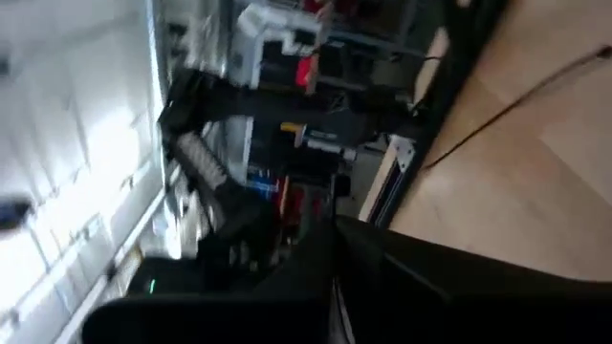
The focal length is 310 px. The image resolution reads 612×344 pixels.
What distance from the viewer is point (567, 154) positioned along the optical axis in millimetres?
257

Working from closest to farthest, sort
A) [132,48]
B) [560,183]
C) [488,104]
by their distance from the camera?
[560,183] < [488,104] < [132,48]

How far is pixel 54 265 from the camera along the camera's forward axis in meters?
2.936

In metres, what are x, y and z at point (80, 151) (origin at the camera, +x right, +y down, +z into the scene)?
(-2.215, -0.227, 2.990)

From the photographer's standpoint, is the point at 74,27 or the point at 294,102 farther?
the point at 74,27

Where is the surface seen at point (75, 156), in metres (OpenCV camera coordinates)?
(-2.234, -0.178, 2.940)

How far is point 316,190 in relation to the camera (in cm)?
413.9

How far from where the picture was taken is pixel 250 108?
0.477 meters

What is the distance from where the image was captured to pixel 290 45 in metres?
2.371

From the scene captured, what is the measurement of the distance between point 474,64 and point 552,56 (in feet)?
0.442

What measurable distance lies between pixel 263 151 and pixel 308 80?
2107mm

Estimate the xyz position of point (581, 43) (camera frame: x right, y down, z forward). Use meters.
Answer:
(0.237, -0.114, 0.265)

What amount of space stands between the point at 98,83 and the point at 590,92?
12.105 ft

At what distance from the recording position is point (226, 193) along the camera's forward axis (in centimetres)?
33.9

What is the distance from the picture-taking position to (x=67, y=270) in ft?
10.311

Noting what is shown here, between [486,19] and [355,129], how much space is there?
0.224 m

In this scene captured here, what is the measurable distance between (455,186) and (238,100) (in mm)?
334

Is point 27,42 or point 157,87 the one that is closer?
point 27,42

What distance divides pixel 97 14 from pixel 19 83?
0.985 meters

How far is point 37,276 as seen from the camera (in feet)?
9.140

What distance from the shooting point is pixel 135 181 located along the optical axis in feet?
12.935

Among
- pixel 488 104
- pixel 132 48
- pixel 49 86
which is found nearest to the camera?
pixel 488 104

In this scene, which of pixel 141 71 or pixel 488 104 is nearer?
pixel 488 104
